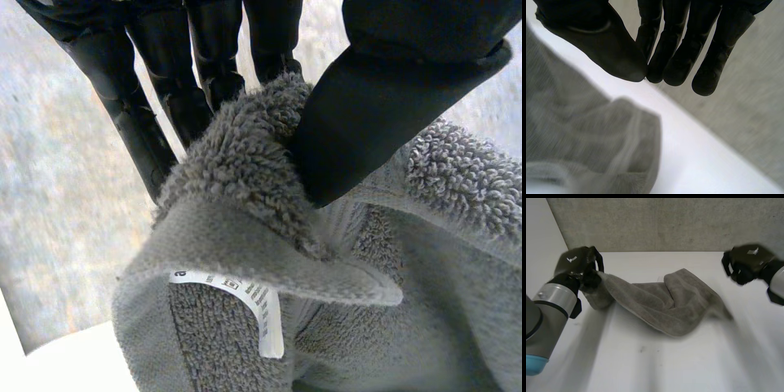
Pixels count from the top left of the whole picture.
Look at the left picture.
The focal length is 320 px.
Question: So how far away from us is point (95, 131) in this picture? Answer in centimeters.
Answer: ~62.3 cm.

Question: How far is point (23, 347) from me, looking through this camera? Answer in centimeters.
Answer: ~61.4 cm.

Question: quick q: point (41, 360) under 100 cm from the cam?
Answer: Yep.

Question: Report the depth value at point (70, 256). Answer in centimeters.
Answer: ~63.1 cm.

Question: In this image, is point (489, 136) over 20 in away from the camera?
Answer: Yep.

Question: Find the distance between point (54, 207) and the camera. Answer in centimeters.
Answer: ~61.7 cm.

